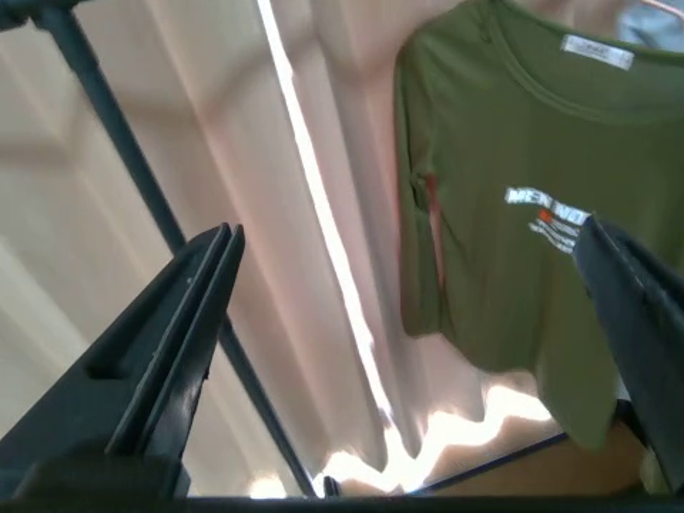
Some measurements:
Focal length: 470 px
Looking at point [321, 224] and point [516, 204], the camera sits closer to point [516, 204].
The distance from the camera to point [322, 156] comes out to 61.7 centimetres.
Between point [76, 34] and point [540, 375], the one lying at greater depth is point [540, 375].
The range offset of point [84, 271] beyond point [617, 107] is 24.0 centimetres.
The actual distance between point [76, 34] and point [322, 156] is close to 31.5 centimetres.
